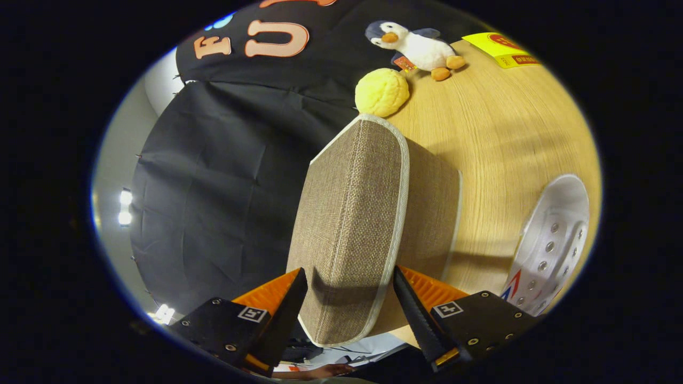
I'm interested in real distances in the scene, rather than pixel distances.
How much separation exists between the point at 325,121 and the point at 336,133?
0.379ft

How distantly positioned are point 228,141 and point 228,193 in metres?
0.367

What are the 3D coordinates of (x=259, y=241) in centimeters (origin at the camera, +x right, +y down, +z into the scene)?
(-50.2, 27.9, 89.4)

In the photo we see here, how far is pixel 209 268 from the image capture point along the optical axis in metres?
0.744

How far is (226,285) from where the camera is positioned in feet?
2.542

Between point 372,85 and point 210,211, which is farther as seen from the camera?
point 210,211

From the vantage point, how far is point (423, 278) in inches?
4.21

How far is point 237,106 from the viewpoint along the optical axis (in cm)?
82.6

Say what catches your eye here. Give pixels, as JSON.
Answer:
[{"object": "wooden worktop", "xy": [507, 133]}]

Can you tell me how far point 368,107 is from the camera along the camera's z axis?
369mm

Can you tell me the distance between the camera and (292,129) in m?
1.003

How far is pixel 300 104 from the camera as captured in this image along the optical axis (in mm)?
942

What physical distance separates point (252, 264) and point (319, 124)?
107.6cm

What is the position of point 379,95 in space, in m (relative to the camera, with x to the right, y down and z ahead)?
(0.076, -0.274, 0.334)

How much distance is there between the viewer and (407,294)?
9.3cm

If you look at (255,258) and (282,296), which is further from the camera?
(255,258)

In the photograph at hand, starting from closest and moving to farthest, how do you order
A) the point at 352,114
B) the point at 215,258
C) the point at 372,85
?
the point at 372,85 < the point at 215,258 < the point at 352,114

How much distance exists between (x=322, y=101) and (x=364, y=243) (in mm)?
1150
